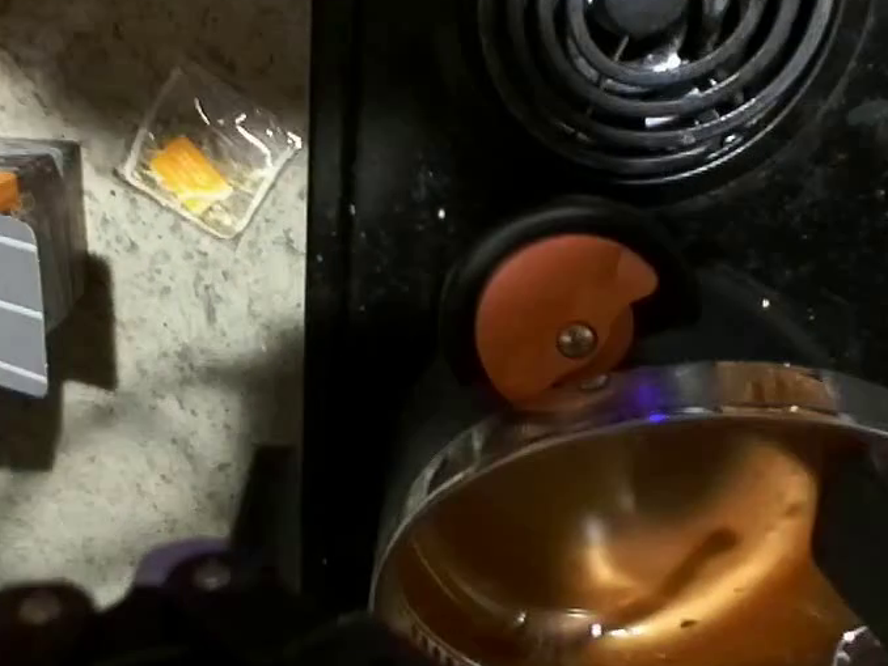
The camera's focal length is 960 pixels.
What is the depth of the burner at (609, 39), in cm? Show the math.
Physical size ≈ 14.4 cm
Endpoints: (480, 39), (823, 39)
Apparent size = 823 − 480 = 343 px
Distance from the camera = focal length × physical size ÷ apparent size = 960 × 14.4 ÷ 343 = 40.3 cm
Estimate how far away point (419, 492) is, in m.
0.322
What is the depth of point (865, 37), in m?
0.414
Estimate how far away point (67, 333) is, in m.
0.538
